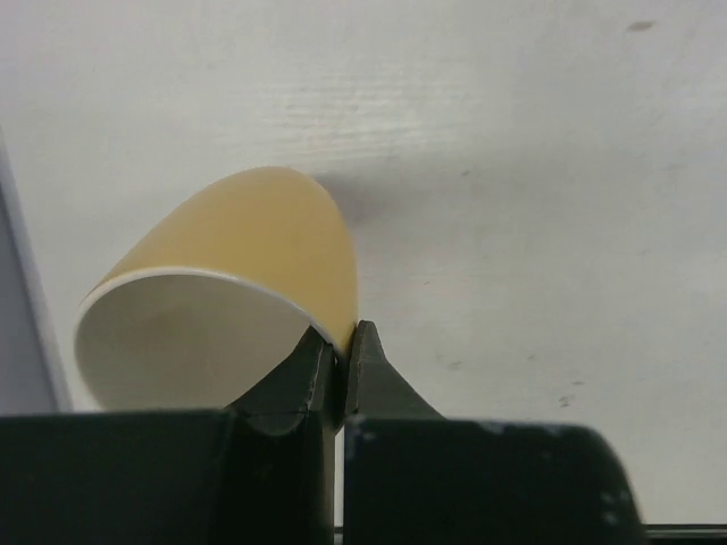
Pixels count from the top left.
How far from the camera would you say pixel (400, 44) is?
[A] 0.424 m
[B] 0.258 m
B
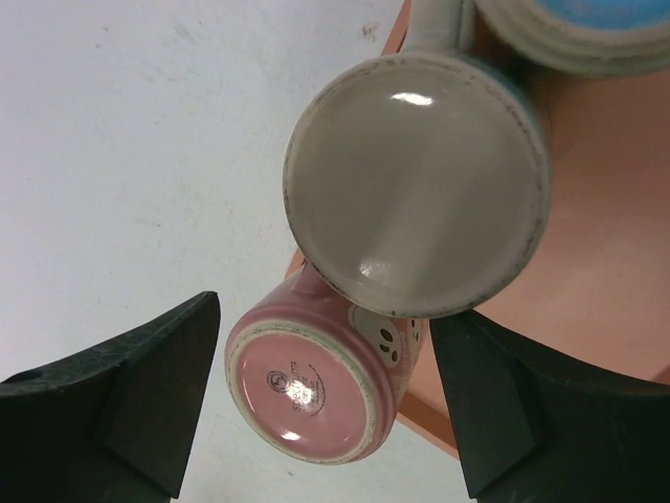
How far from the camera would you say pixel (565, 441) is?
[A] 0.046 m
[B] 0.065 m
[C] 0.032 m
B
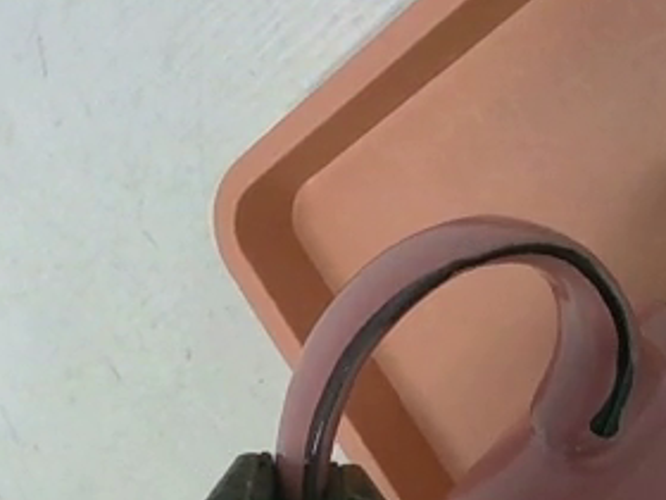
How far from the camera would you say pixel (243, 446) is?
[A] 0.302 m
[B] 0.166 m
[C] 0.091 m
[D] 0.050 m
A
